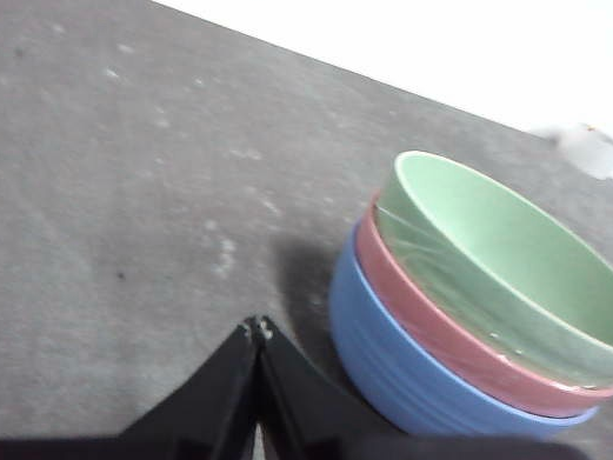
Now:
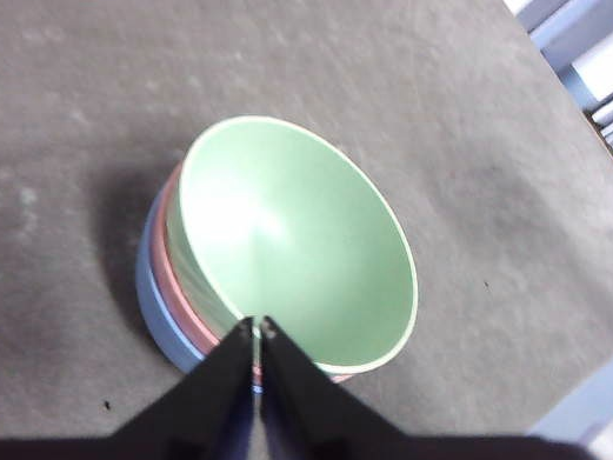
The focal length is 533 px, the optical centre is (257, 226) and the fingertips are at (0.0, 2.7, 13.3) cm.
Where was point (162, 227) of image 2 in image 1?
[374, 226]
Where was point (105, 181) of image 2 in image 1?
[291, 251]
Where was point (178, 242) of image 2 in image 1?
[404, 230]
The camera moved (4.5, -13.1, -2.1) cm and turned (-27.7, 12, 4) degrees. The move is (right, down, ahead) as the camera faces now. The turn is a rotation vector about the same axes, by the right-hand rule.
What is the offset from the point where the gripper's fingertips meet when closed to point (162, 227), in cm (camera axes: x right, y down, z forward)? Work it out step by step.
Same point in image 1: (374, 226)
Lens distortion: small
With the camera's turn undone = (374, 226) rotated by (27.7, -12, -4) degrees = (256, -56)
Parallax in y = -56 - 227 = -283 px
Pixels from centre = -56 - 226 = -282 px
Depth = (focal length * move down - pixels from centre * move ahead) / parallax = (533 * (-13.1) - (-282) * (-2.1)) / (-283) = (-6982.3 - 592.2) / (-283) = -7574.5 / (-283) = 26.8 cm
Right of the camera = (x - centre x) * depth / focal length = (162 - 257) * 26.8 / 533 = -4.8 cm
Down from the camera = (y - centre y) * depth / focal length = (227 - 226) * 26.8 / 533 = 0.1 cm
Offset = (right, down, depth) - fingertips = (-4.8, 0.1, 26.8) - (0.0, 2.7, 13.3) = (-4.8, -2.6, 13.5) cm
Between the fingers? no
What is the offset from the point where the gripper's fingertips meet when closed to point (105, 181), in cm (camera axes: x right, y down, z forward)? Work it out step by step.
Same point in image 1: (291, 251)
Lens distortion: small
With the camera's turn undone = (291, 251) rotated by (27.7, -12, -4) degrees = (166, -23)
Parallax in y = -23 - 181 = -204 px
Pixels from centre = -23 - 226 = -249 px
Depth = (focal length * move down - pixels from centre * move ahead) / parallax = (533 * (-13.1) - (-249) * (-2.1)) / (-204) = (-6982.3 - 522.9) / (-204) = -7505.2 / (-204) = 36.8 cm
Right of the camera = (x - centre x) * depth / focal length = (105 - 257) * 36.8 / 533 = -10.5 cm
Down from the camera = (y - centre y) * depth / focal length = (181 - 226) * 36.8 / 533 = -3.1 cm
Offset = (right, down, depth) - fingertips = (-10.5, -3.1, 36.8) - (0.0, 2.7, 13.3) = (-10.5, -5.8, 23.5) cm
Between the fingers? no
